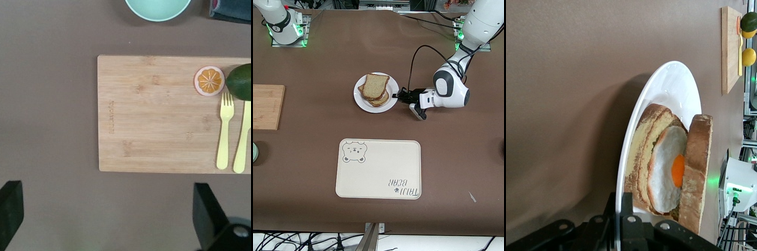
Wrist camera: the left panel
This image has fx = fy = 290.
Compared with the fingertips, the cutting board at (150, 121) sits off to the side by 6 cm right.
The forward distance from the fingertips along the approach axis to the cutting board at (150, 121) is 40 cm.
